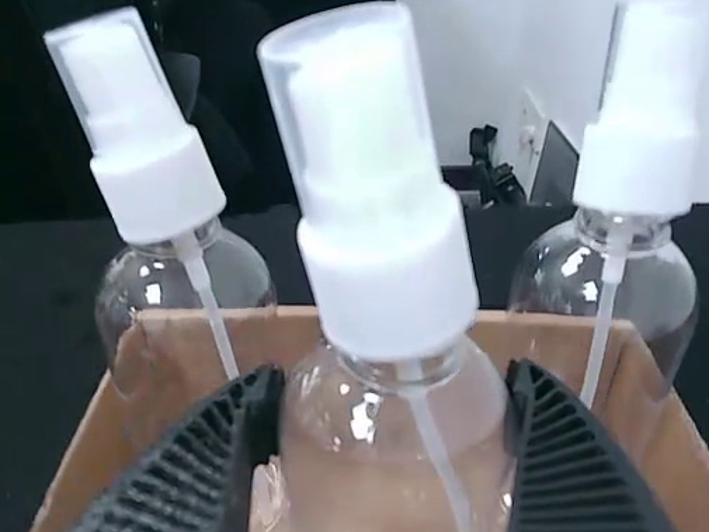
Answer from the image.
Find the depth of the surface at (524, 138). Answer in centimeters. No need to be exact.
125
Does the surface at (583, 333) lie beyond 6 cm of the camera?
yes
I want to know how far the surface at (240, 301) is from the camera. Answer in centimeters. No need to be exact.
15
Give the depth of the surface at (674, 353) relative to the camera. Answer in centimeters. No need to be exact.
15
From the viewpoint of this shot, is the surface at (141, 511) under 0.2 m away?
yes
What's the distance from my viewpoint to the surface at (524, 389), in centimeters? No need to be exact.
12
